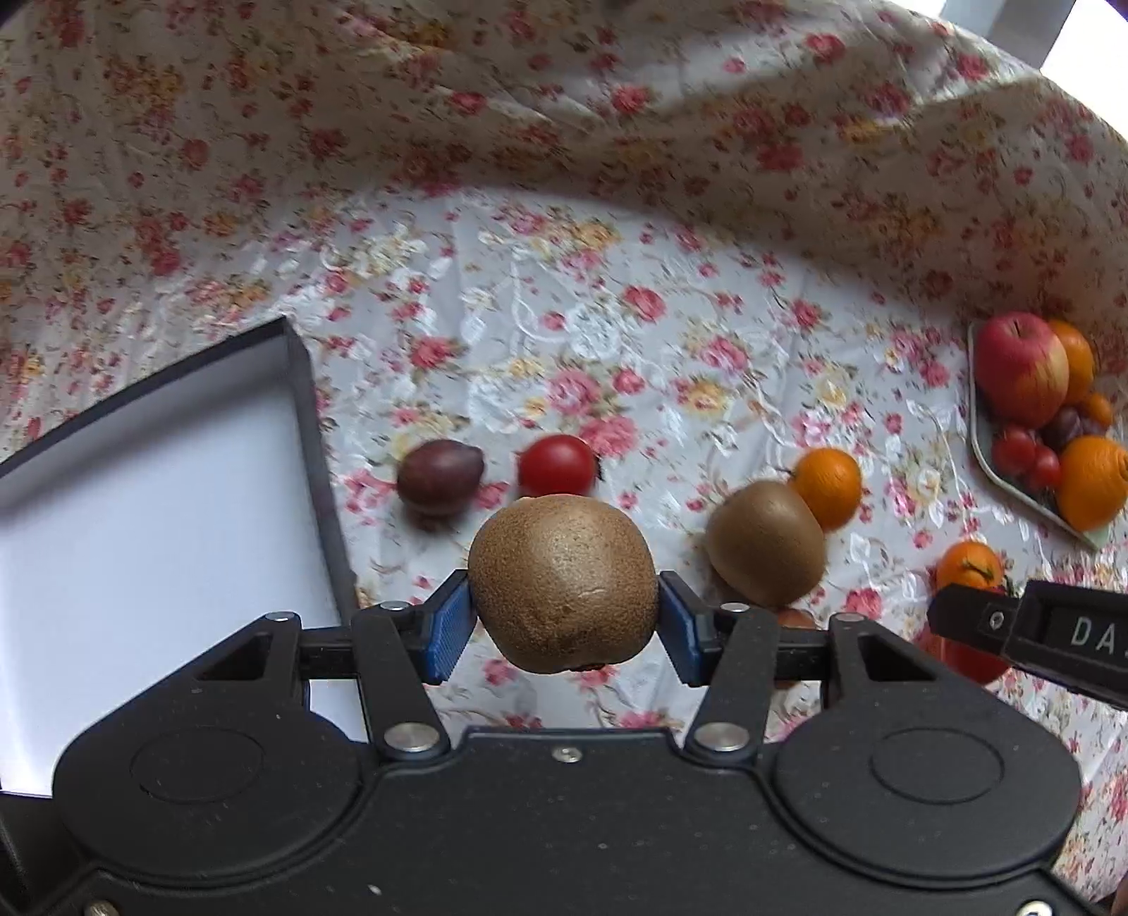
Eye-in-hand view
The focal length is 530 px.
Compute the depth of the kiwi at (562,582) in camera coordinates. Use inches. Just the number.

4.8

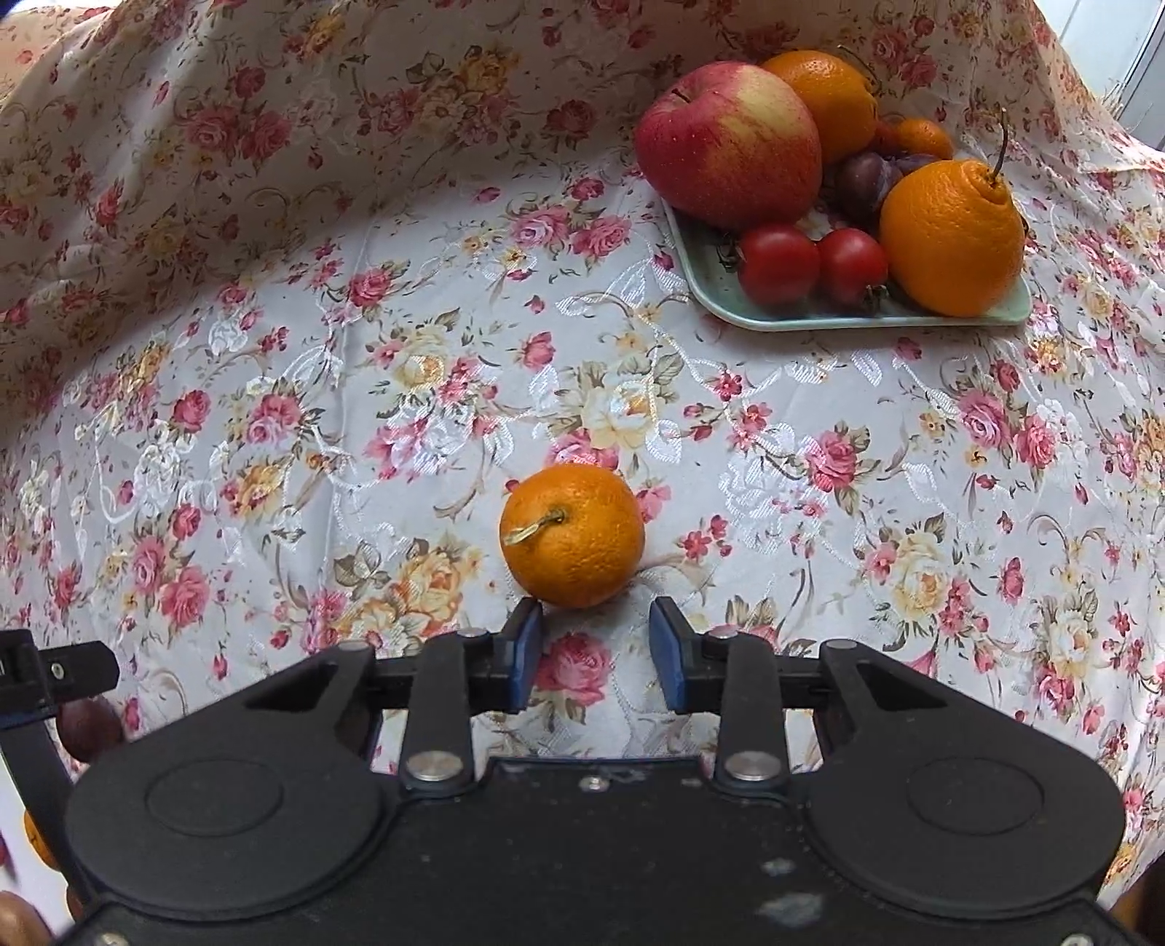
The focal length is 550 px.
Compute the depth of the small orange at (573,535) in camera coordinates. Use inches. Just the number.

5.0

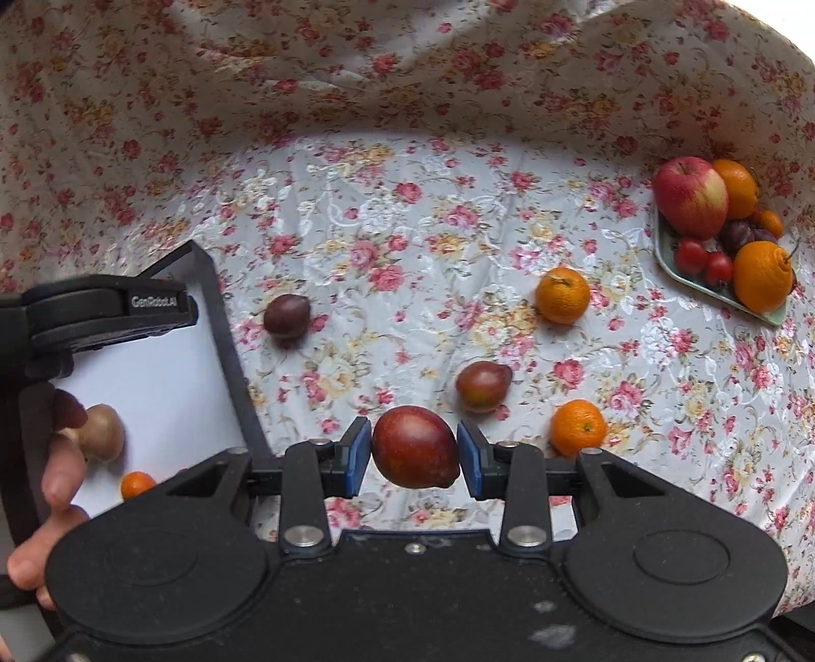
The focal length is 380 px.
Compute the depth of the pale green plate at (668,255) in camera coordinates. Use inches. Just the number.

11.5

